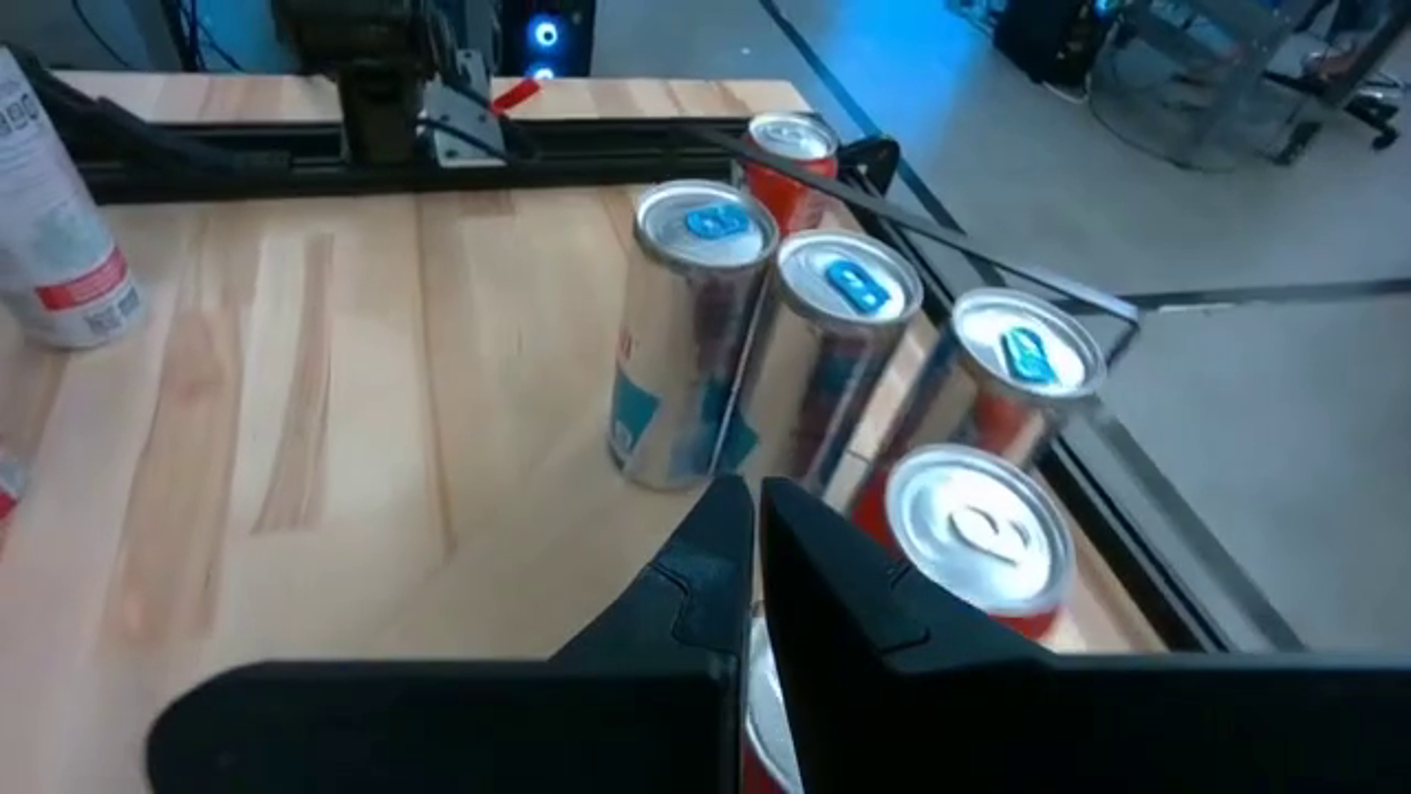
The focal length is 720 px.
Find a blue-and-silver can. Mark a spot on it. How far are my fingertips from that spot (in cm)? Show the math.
Where the fingertips would meet: pixel (769, 513), depth ≈ 10.9 cm
Blue-and-silver can: pixel (702, 228), depth ≈ 25.8 cm
Forward = object depth − fingertip depth = 25.8 − 10.9 = 14.9 cm
Right of the fingertips ≈ -1.0 cm
Down from the fingertips ≈ -7.7 cm
Distance = √(forward² + right² + down²) = √(14.9² + (-1.0)² + (-7.7)²) = 16.8 cm
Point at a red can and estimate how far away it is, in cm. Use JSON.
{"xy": [790, 135], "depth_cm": 43.6}
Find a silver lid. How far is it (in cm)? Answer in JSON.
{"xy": [973, 514], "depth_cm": 20.4}
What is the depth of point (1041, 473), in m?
0.443
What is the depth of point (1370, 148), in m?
3.261
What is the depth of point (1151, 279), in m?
2.266
